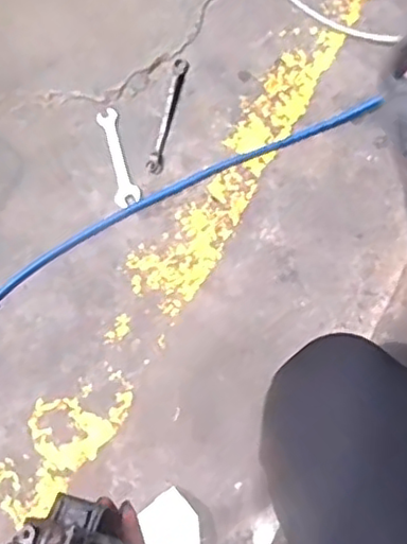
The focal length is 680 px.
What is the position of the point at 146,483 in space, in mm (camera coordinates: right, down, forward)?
(-74, 277, 876)

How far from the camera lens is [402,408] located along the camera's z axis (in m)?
0.525

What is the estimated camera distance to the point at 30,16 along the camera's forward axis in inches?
43.21

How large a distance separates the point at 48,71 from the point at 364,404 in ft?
2.549

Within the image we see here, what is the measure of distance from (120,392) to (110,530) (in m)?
0.431

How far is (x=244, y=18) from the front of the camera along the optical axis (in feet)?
3.487

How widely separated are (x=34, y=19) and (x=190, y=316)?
0.544m

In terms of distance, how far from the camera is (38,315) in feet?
3.147

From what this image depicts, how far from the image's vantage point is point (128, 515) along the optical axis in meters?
0.509

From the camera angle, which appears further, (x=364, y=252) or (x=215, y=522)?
(x=364, y=252)

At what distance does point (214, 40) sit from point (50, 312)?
481 mm

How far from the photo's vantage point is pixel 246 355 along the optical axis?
2.980 feet

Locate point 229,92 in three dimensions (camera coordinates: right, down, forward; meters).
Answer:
(0.039, -0.266, 1.034)

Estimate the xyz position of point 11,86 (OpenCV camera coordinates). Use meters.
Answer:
(-0.297, -0.285, 1.071)

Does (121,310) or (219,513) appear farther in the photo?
(121,310)

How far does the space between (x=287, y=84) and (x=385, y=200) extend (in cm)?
23.5

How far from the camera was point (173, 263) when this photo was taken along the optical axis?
3.164ft

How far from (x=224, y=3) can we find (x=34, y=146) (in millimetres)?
365

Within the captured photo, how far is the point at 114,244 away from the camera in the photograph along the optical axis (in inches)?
38.60

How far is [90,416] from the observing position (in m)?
0.906

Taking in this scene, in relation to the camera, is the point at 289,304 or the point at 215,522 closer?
the point at 215,522
